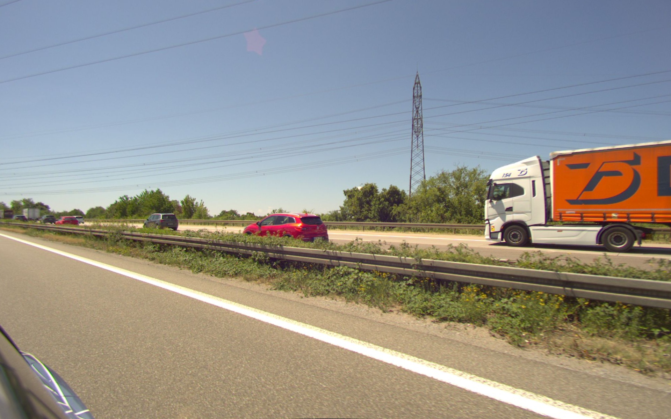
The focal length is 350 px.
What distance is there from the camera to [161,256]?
12264 mm

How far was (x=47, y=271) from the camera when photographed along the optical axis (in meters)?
9.24

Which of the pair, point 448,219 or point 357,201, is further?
point 357,201

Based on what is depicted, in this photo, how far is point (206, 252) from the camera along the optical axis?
36.5 feet

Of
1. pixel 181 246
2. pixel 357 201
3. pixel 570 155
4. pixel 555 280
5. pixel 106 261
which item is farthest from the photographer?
pixel 357 201

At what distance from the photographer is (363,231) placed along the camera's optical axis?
12.3m

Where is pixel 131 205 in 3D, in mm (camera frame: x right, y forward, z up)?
(-43294, 75864, 650)

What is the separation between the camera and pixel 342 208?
1417 inches

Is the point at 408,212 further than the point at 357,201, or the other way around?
the point at 357,201

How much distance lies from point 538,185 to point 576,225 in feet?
6.83

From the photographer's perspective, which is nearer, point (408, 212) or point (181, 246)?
point (181, 246)

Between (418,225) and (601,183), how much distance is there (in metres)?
12.8

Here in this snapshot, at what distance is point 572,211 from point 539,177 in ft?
6.21

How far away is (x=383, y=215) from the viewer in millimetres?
32801

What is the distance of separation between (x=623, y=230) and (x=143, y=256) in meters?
17.9

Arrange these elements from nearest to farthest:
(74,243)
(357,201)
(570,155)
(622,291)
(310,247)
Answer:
(622,291)
(310,247)
(570,155)
(74,243)
(357,201)

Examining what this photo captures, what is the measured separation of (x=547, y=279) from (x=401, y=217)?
92.6ft

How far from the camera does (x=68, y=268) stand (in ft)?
32.1

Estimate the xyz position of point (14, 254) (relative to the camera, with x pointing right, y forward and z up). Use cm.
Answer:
(-1210, 1337, -174)

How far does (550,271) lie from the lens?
4.66 metres

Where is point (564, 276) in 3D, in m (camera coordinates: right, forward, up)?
(3.04, 4.52, -0.86)

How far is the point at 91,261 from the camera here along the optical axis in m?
11.2

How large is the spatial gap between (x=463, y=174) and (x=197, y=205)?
144 feet
